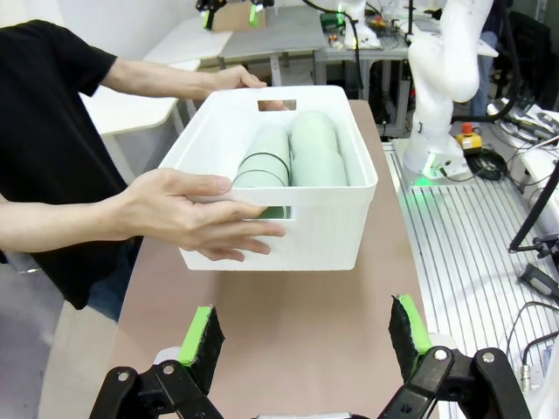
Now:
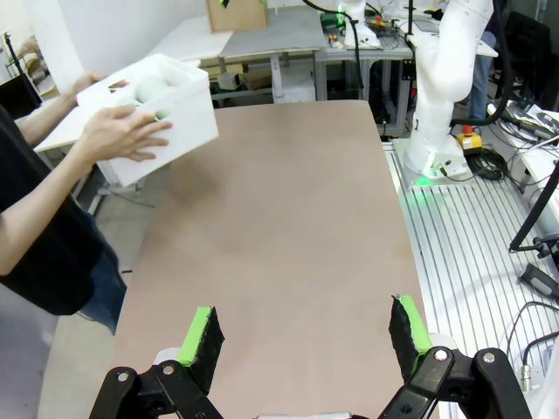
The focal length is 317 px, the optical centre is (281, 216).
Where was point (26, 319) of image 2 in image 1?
[26, 319]
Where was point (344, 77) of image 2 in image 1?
[344, 77]
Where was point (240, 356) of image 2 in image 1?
[241, 357]
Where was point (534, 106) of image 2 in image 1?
[534, 106]
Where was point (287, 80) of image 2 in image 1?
[287, 80]
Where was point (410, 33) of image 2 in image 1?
[411, 33]
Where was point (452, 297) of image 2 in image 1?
[452, 297]
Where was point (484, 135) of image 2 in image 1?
[484, 135]
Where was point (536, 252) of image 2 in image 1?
[536, 252]
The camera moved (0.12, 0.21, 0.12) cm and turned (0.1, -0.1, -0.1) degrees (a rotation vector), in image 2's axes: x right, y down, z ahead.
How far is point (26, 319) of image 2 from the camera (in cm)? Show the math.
In image 1: (26, 319)
Lens distortion: too large to triangulate
Depth ≈ 160.4 cm
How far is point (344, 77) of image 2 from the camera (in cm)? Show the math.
In image 1: (344, 77)
Lens distortion: too large to triangulate
Depth ≈ 251.3 cm
